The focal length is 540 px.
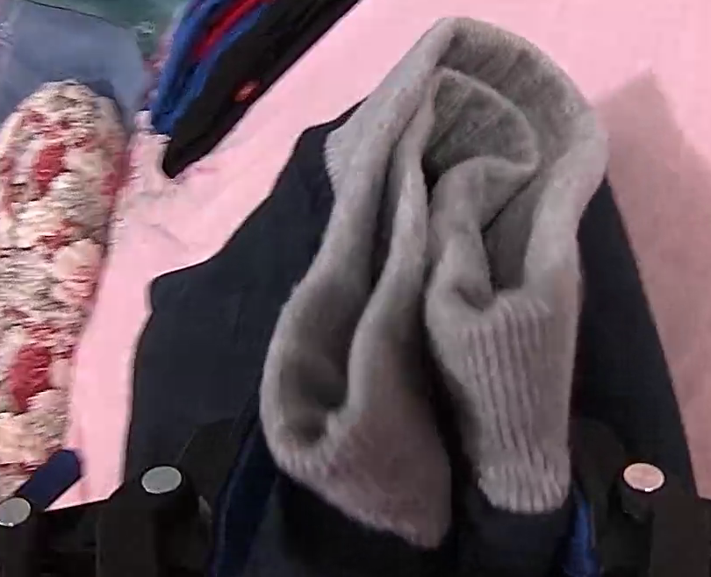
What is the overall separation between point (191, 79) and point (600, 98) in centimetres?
38.2

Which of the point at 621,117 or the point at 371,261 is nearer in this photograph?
the point at 371,261

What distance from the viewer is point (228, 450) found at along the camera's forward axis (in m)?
0.091

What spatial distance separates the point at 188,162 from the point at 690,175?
428 millimetres

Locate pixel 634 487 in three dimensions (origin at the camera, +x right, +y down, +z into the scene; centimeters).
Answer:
(4.2, 3.2, 7.1)

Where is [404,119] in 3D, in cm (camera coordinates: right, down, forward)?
(0.9, -3.2, 9.8)

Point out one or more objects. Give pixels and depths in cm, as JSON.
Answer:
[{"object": "floral pillow", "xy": [19, 281], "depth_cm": 57.3}]

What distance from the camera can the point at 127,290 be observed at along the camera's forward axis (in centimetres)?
51.5

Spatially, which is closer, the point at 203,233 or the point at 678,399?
the point at 678,399

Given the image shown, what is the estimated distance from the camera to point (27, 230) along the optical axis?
0.599m

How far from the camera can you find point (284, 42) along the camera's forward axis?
377 millimetres

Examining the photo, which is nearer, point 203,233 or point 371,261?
point 371,261

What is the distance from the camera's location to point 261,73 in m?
0.401

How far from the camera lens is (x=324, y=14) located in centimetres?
35.7

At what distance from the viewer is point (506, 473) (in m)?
0.080

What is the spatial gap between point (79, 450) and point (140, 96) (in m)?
0.469

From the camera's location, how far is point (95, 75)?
2.241 feet

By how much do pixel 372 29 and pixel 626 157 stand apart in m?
0.218
